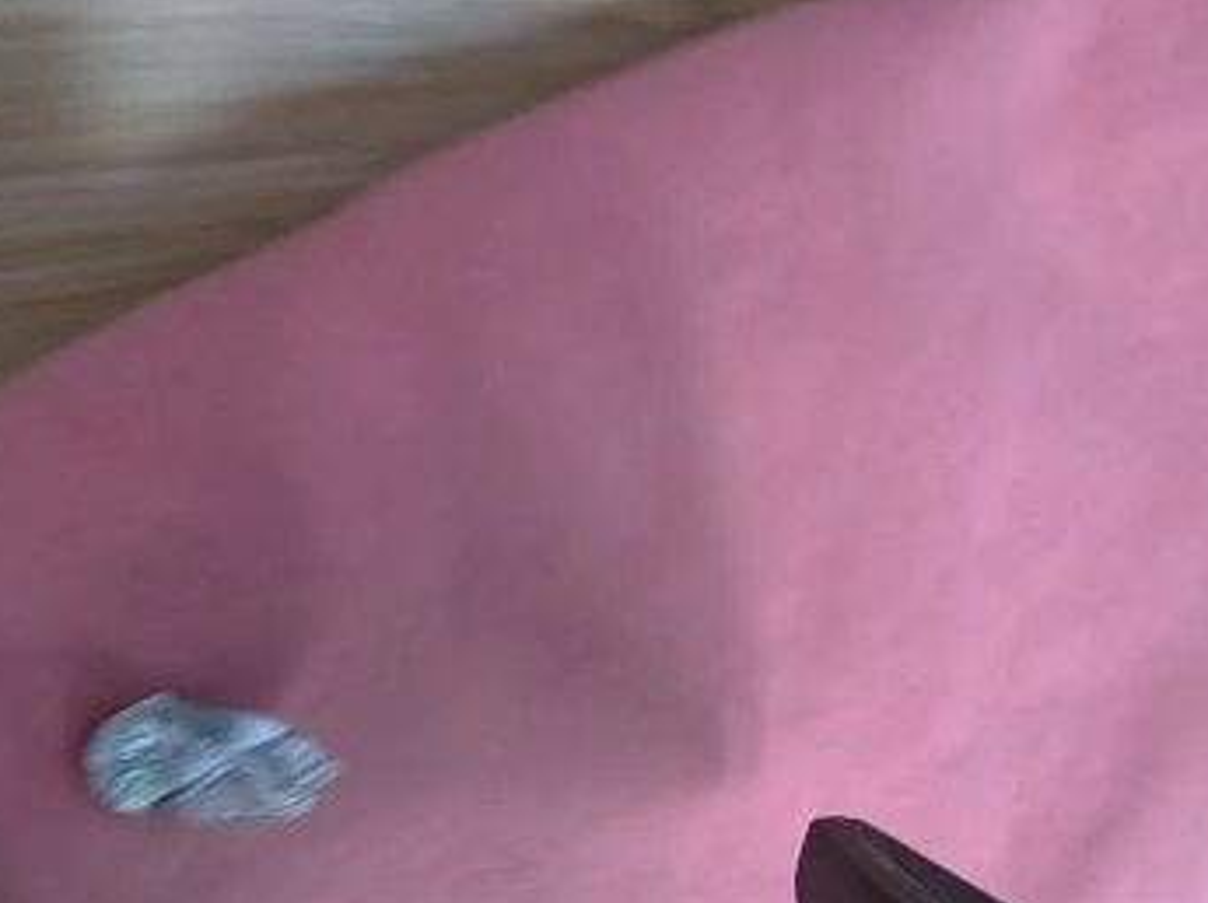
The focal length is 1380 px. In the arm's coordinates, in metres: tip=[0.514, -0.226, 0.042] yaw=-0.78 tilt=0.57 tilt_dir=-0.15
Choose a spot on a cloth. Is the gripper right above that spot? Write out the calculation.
Cloth: pixel (849, 414)
Spot straight below the gripper: (452, 816)
Offset right in the picture ≈ 0.046 m
Offset up in the picture ≈ 0.039 m
Picture right, in the arm's axes = (cos(yaw), sin(yaw)) = (cos(-0.78), sin(-0.78)) = (0.711, -0.703)
Picture up, in the arm's axes = (-sin(yaw), cos(yaw)) = (0.703, 0.711)
Move = offset right * picture right + offset up * picture up = 0.046 * (0.711, -0.703) + 0.039 * (0.703, 0.711) = (0.060, -0.005) m
Target = tip + move = (0.514, -0.226) + (0.060, -0.005) = (0.574, -0.231) m
Distance to move = sqrt(0.060^2 + (-0.005)^2) = 0.060 m
Lined up (within 0.02 m)? 0.060 >= 0.02, so no
